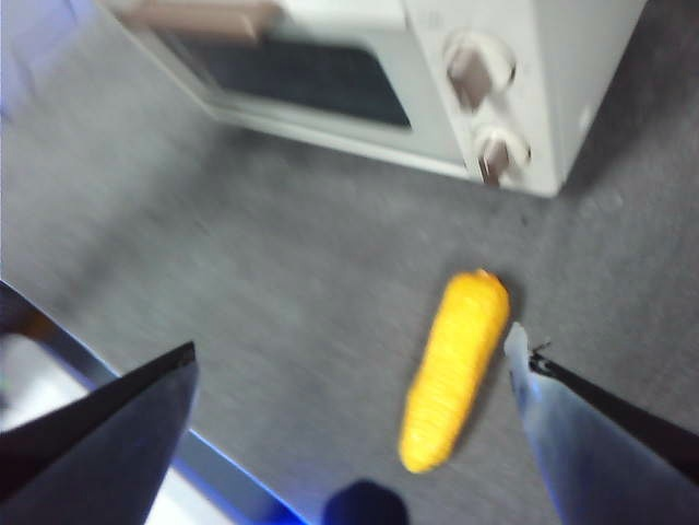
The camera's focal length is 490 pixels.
Operator: If the corn tows the beige bar handle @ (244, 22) behind it, which way is the pair heading in the image, left or right?
a: right
b: left
Robot: a: right
Operator: Reading the scene left to right like a line of text, which comes first, the beige bar handle or the corn?
a: the corn
b: the beige bar handle
Robot: b: the beige bar handle
Operator: If this photo were turned upside down, which would then appear higher in it: the beige bar handle or the corn?
a: the corn
b: the beige bar handle
Robot: a: the corn
Operator: Suppose the gripper picks items starting from the bottom of the frame and working up. Which of the beige bar handle or the corn does it pick second?
a: the corn
b: the beige bar handle
Robot: b: the beige bar handle
